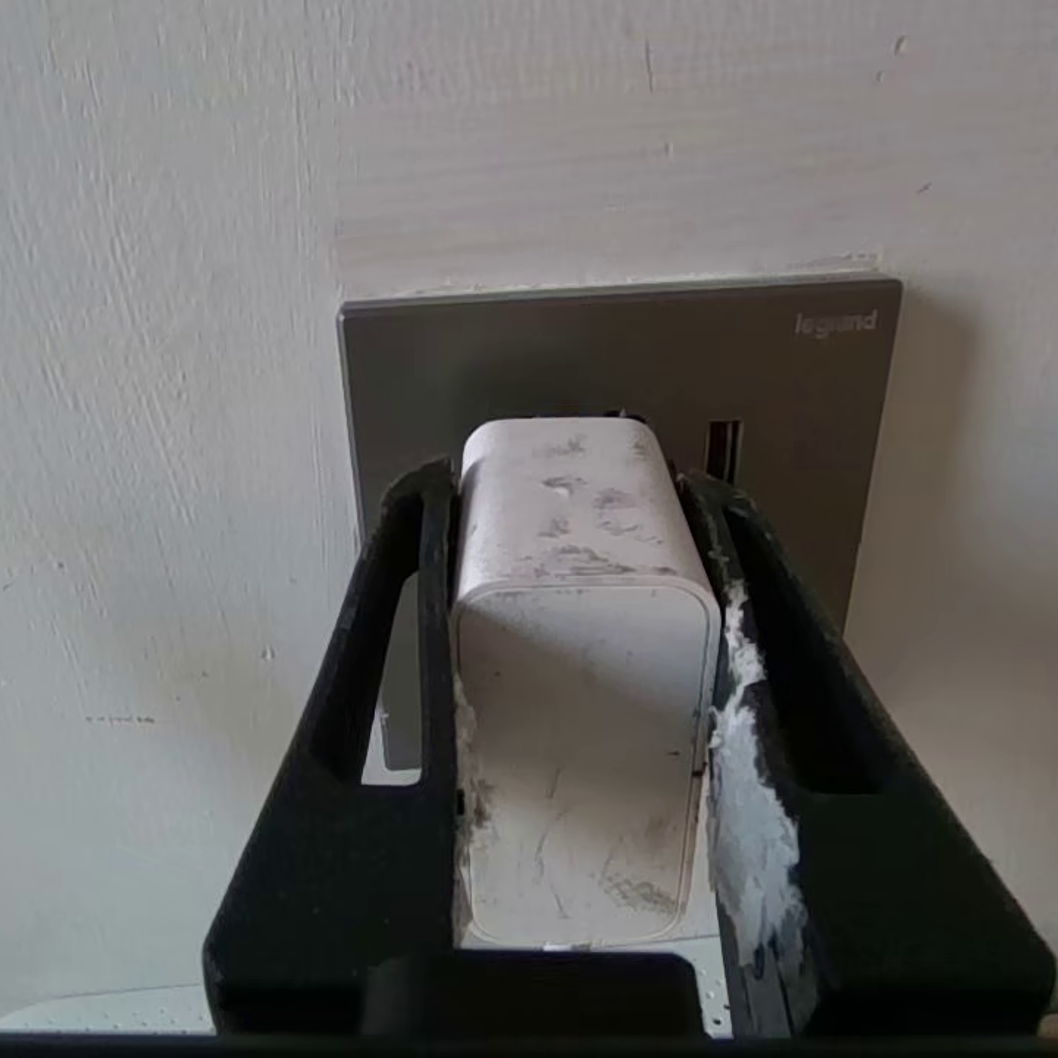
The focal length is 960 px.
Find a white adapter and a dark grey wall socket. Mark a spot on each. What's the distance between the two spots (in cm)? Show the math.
White adapter: pixel (582, 707), depth ≈ 9.9 cm
Dark grey wall socket: pixel (810, 384), depth ≈ 15.0 cm
Gap in the image plane ≈ 5.9 cm
Depth gap = 15.0 − 9.9 = 5.1 cm
Distance = √(gap in the image plane² + depth gap²) = √(5.9² + 5.1²) = 7.8 cm
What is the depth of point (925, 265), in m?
0.15
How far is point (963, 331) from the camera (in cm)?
15.4
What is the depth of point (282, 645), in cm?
17.3
